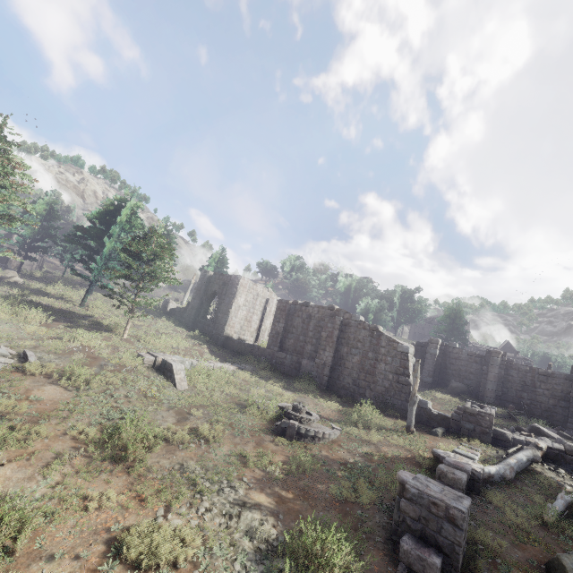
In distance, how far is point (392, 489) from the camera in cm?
932

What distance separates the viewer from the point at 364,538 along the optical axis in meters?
7.16

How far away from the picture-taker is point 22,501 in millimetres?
6082

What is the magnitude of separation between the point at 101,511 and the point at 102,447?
8.29ft

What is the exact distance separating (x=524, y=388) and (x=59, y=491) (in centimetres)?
2701

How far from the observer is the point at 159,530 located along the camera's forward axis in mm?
6023

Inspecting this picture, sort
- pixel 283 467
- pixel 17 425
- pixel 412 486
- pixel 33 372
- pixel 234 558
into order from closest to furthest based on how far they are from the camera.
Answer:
pixel 234 558, pixel 412 486, pixel 17 425, pixel 283 467, pixel 33 372

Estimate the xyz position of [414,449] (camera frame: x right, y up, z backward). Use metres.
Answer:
(5.46, -6.95, -12.18)

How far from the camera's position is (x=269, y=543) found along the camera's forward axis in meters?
6.57

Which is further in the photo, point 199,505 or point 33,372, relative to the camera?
point 33,372

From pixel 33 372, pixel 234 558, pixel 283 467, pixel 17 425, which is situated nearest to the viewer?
pixel 234 558

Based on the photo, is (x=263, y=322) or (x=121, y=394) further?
(x=263, y=322)

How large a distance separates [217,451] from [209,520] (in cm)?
297

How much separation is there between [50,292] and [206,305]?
47.1ft

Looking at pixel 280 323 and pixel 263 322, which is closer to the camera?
pixel 280 323

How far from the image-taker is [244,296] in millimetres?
28188

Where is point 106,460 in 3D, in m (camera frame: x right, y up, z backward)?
(-4.95, -4.81, -7.91)

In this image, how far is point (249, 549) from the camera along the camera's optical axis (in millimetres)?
6297

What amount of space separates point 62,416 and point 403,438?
13.7 meters

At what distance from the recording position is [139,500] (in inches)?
272

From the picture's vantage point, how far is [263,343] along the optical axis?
31.3 m

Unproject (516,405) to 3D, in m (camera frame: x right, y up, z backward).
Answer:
(16.85, -8.70, -21.02)

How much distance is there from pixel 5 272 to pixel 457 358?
4581 cm
